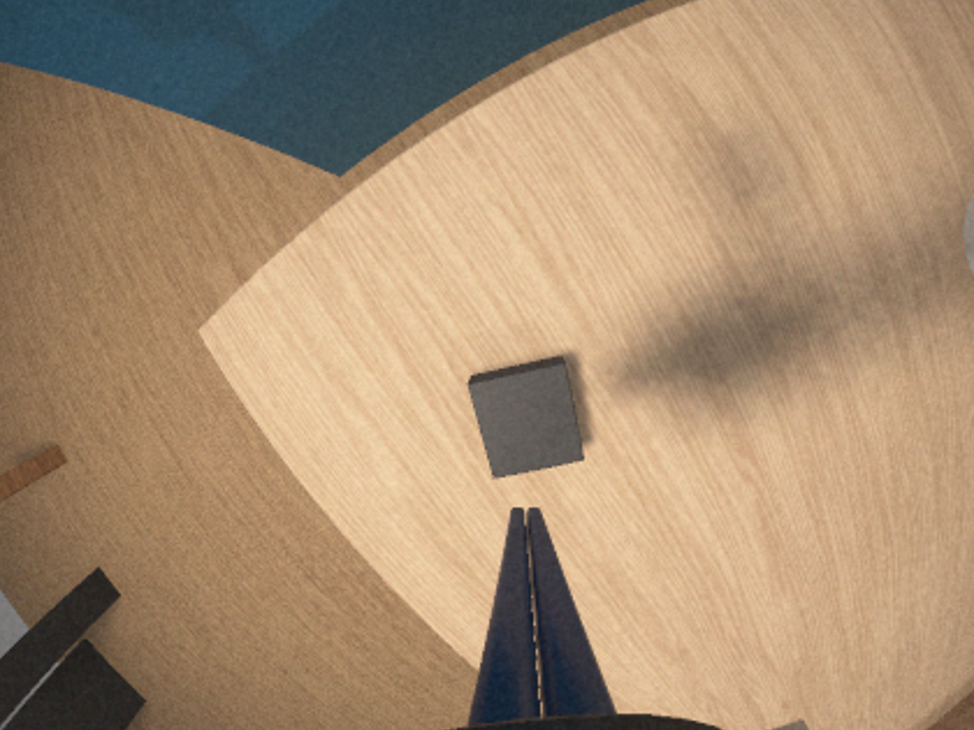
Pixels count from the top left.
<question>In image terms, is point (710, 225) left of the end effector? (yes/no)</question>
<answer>No</answer>
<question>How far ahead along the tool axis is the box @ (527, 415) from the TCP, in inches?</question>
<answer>4.2 in</answer>
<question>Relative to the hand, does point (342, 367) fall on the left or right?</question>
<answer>Left</answer>
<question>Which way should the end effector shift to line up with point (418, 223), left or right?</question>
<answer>Left</answer>
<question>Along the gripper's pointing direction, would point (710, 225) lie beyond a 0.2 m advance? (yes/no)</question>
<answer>No</answer>
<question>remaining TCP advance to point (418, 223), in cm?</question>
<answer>12.9 cm</answer>
